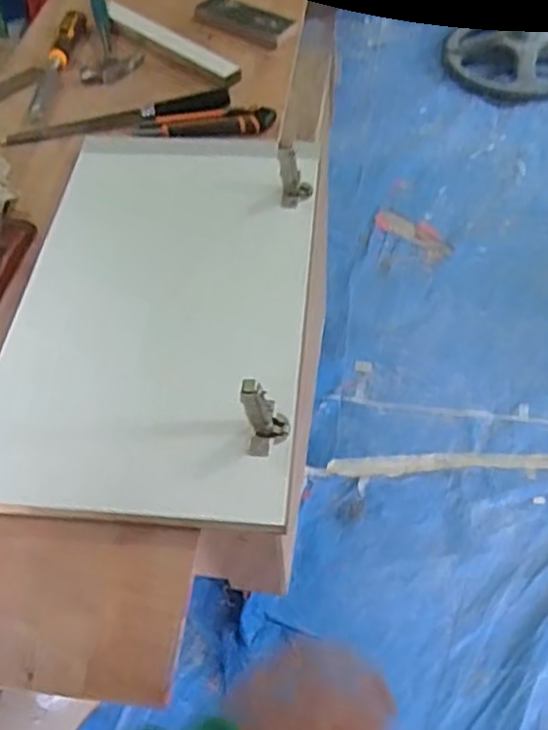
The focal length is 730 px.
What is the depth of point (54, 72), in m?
1.11
